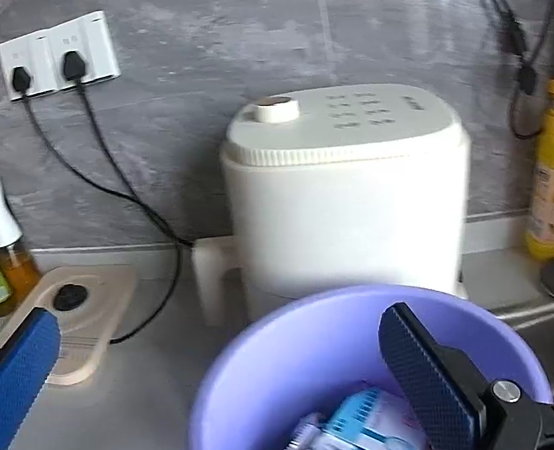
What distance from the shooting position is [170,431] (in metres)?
0.36

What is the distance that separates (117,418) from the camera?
14.76 inches

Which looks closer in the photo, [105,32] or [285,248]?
[285,248]

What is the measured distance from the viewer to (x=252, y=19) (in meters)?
0.42

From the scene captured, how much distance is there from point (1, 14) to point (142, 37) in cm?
22.1

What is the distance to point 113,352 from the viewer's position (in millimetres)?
462

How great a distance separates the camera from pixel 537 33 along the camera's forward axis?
0.40 meters

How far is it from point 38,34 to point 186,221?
1.089 ft

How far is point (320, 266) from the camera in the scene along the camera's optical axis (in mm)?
302

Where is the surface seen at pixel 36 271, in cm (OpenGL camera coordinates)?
(-37.9, -8.1, -56.9)

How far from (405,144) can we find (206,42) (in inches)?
11.49

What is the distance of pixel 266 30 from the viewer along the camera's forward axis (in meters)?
0.43

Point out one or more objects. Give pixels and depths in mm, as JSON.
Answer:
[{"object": "purple bucket", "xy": [284, 374], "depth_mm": 274}, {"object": "blue-and-white box", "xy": [371, 440], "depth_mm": 218}, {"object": "white appliance", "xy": [344, 195], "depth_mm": 273}]

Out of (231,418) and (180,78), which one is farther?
(180,78)

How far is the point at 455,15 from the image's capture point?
0.41 m

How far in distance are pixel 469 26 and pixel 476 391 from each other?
1.548 ft

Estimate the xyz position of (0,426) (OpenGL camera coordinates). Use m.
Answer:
(-0.059, -0.047, -0.067)

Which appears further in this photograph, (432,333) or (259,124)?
(259,124)
